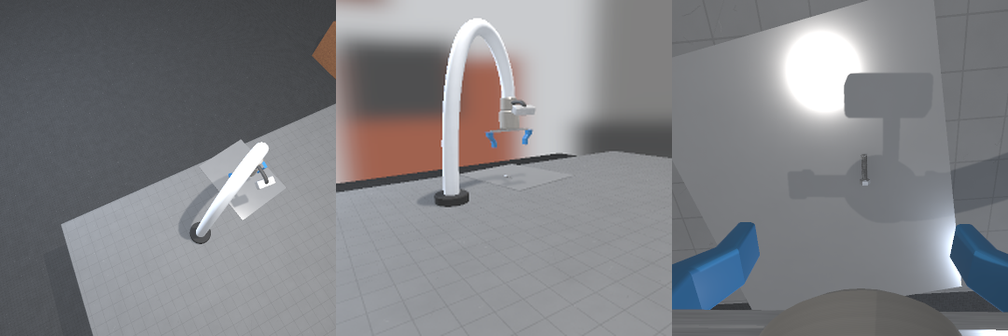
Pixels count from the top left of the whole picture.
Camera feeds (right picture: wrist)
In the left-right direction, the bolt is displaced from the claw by 12mm right.
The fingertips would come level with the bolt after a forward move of 103mm.
